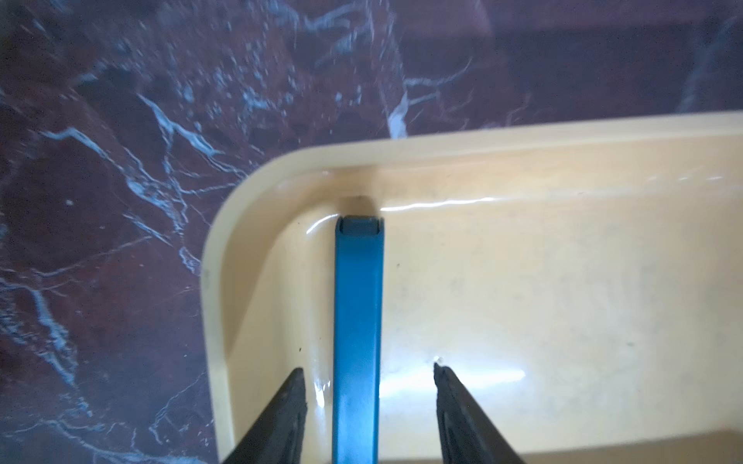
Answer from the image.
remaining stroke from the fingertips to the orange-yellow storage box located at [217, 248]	2.3 cm.
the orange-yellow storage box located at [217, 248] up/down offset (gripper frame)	Up 3.7 cm.
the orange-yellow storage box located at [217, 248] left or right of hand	Left.
